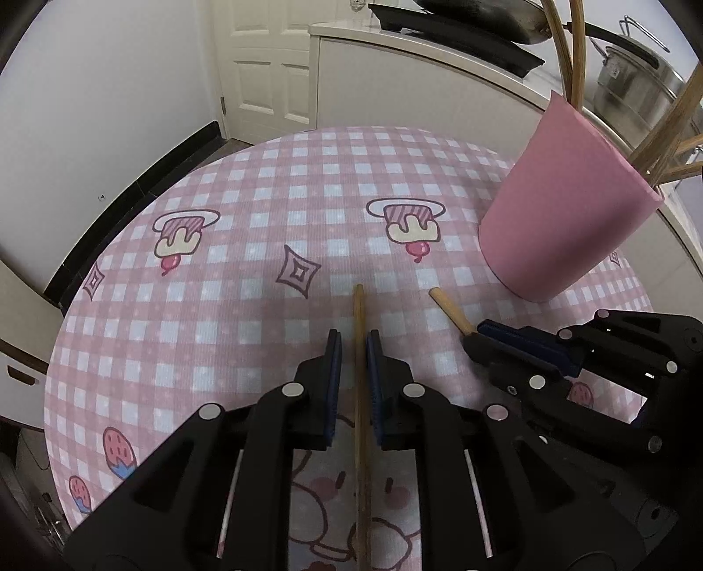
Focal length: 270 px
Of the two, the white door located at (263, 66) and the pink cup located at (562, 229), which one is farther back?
The white door
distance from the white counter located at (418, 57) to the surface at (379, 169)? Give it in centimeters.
24.2 cm
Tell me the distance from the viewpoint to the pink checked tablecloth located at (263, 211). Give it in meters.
0.165 m
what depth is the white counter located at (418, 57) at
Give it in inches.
11.1 in
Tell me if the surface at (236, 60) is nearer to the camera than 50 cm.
No
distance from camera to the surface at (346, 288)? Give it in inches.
5.6 in
